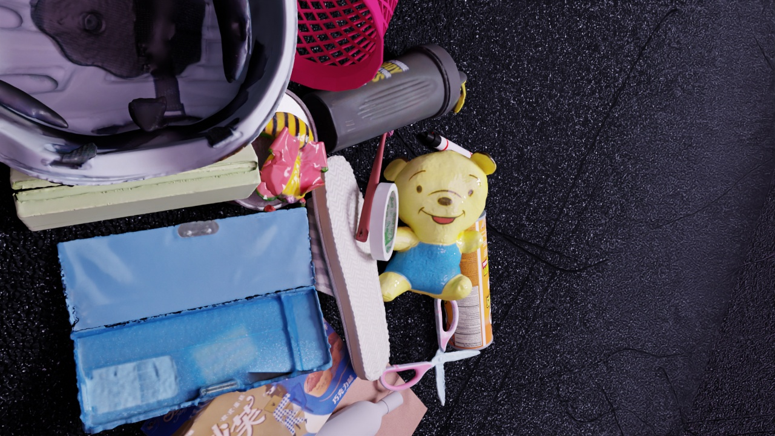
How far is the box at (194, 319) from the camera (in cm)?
53.7
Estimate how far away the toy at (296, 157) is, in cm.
56.4
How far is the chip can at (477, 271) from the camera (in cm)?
86.7
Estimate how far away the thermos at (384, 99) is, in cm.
68.2
